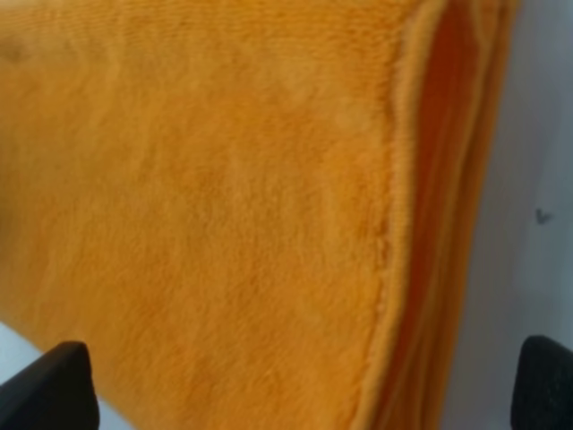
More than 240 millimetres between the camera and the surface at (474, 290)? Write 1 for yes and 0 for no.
0

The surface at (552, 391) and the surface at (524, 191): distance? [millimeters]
54

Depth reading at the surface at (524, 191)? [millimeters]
142

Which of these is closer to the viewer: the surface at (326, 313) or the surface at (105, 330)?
surface at (326, 313)

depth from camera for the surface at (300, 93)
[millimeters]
142

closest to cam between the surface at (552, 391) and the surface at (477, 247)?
surface at (552, 391)

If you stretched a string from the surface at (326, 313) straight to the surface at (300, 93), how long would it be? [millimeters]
58

